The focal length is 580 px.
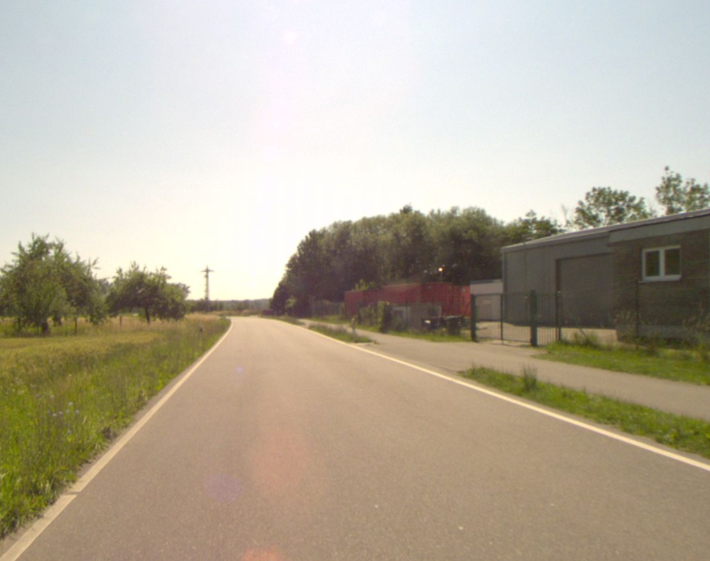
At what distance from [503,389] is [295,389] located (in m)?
3.92

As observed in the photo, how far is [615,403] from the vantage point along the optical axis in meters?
10.1

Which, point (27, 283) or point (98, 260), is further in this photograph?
point (98, 260)

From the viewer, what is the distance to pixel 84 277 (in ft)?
138

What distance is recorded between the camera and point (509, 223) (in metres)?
84.5

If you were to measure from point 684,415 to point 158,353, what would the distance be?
1260cm

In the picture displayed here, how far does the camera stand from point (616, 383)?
40.6ft

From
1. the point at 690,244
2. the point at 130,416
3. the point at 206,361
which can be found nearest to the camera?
the point at 130,416

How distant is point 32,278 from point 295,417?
113ft

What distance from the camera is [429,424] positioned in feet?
27.4

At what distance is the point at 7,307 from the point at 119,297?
823 cm

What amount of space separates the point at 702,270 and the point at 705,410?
11945 mm

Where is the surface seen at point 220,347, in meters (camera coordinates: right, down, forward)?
(-6.14, 3.00, 24.98)

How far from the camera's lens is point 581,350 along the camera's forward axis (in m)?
18.4

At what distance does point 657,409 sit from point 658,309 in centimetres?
1284

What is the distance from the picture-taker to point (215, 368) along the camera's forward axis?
16.1 meters

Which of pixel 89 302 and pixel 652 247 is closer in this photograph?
pixel 652 247

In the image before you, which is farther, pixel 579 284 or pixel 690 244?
pixel 579 284

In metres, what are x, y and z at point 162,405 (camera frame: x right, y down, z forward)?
(-3.48, 2.24, 9.76)

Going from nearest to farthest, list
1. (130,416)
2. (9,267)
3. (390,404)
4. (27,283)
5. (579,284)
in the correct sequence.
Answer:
(130,416), (390,404), (579,284), (27,283), (9,267)

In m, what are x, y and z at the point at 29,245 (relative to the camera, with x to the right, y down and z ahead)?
(-26.88, -2.87, 43.73)

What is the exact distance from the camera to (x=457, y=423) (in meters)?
8.33

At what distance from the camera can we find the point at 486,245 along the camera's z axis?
83.5 metres
